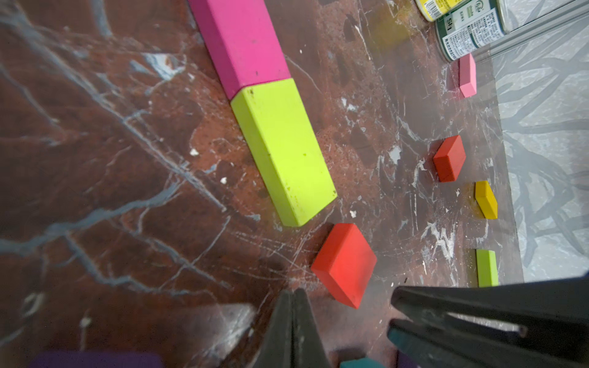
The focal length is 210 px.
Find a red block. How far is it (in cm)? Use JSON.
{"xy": [344, 262], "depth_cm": 10.6}
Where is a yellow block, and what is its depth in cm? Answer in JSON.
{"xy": [483, 193], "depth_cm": 30.7}
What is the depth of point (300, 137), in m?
0.097
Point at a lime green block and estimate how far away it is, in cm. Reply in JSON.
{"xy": [268, 109], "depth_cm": 8.8}
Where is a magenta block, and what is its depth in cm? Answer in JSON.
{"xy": [238, 33], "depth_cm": 8.3}
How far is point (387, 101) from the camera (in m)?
0.181
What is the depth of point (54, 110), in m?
0.061
